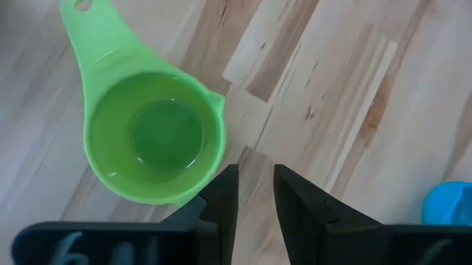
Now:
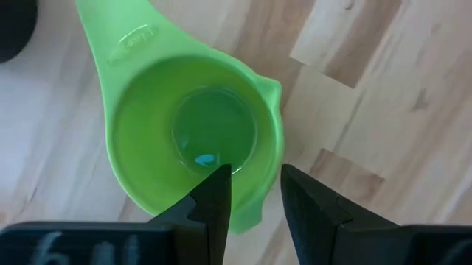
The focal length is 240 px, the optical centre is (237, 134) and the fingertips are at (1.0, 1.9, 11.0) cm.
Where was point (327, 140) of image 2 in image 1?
[250, 140]
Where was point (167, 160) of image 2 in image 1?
[128, 158]
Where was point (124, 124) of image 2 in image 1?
[98, 124]
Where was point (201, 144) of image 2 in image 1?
[158, 145]
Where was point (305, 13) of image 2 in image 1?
[233, 47]
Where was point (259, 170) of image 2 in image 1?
[204, 165]
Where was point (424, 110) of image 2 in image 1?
[311, 120]
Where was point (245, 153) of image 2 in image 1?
[194, 152]
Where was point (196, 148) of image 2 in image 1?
[153, 149]
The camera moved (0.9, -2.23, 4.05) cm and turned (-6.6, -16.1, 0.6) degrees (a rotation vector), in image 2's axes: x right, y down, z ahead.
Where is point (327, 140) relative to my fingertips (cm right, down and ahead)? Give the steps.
Match in image 1: (250, 140)
Lens distortion: small
Corrected for the turn = (250, 140) rotated by (6.6, 16.1, -0.6) degrees = (321, 111)
Shift in y = 111 − 140 = -29 px
Pixels from centre = 111 − 134 = -23 px
Depth = (focal length × move down − pixels from centre × move ahead) ÷ shift = (240 × (-2.23) − (-23) × 4.05) ÷ (-29) = (-535.2 − (-93.15)) ÷ (-29) = -442.05 ÷ (-29) = 15.2 cm
Right of the camera = (x − centre x) × depth ÷ focal length = (327 − 237) × 15.2 ÷ 240 = 5.7 cm
Down from the camera = (y − centre y) × depth ÷ focal length = (140 − 134) × 15.2 ÷ 240 = 0.4 cm
Offset = (right, down, depth) − fingertips = (5.7, 0.4, 15.2) − (1.0, 1.9, 11.0) = (4.7, -1.5, 4.2) cm
Is that point where the fingertips would close? no
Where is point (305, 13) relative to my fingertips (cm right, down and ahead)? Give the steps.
Match in image 1: (233, 47)
Lens distortion: small
Corrected for the turn = (233, 47) rotated by (6.6, 16.1, -0.6) degrees = (302, 10)
Shift in x = 302 − 305 = -3 px, too small to triangulate
Depth by eye ≈ 14.0 cm
Right of the camera = (x − centre x) × depth ÷ focal length = (305 − 237) × 14.0 ÷ 240 = 4.0 cm
Down from the camera = (y − centre y) × depth ÷ focal length = (13 − 134) × 14.0 ÷ 240 = -7.1 cm
Offset = (right, down, depth) − fingertips = (4.0, -7.1, 14.0) − (1.0, 1.9, 11.0) = (3.0, -9.0, 3.0) cm
Is that point where the fingertips would close? no
